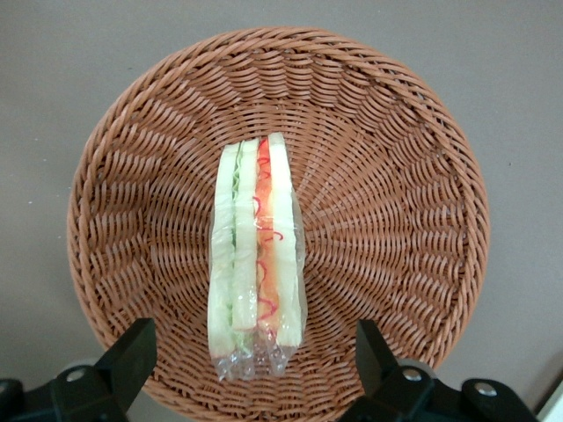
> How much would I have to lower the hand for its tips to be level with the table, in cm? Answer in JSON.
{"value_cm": 13.2}
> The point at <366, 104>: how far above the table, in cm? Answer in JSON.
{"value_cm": 3.4}
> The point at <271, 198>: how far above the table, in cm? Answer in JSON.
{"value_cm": 7.5}
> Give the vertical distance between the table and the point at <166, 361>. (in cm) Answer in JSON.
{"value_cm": 3.9}
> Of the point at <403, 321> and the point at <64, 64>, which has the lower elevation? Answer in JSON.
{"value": "point at <64, 64>"}
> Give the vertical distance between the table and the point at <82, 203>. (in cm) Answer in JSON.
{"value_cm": 5.6}
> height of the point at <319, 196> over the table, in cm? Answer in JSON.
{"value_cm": 1.7}
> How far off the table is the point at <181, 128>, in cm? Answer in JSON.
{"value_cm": 1.8}
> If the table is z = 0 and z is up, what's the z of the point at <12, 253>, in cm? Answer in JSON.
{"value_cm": 0.0}
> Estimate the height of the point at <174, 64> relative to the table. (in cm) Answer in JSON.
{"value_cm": 5.4}
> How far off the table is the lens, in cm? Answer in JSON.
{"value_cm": 28.6}
